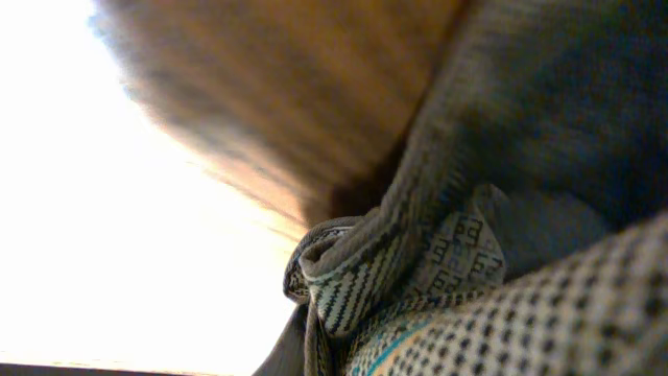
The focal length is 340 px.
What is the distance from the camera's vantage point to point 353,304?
0.261 feet

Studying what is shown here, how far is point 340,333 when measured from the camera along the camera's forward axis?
0.080 m
